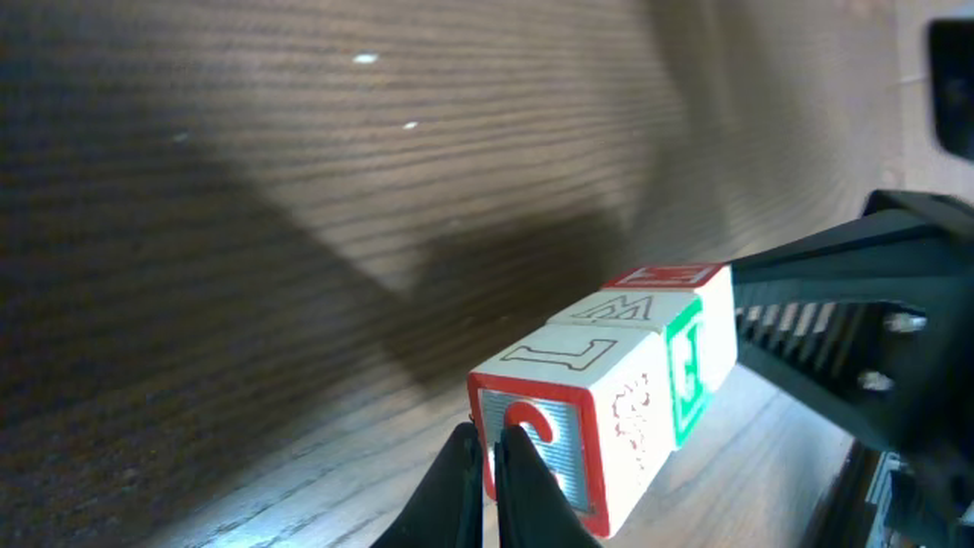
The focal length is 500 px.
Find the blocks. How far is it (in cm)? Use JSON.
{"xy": [632, 388], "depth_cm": 9.7}
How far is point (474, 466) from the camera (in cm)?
7.7
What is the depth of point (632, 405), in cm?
9.7
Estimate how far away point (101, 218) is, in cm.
8.1
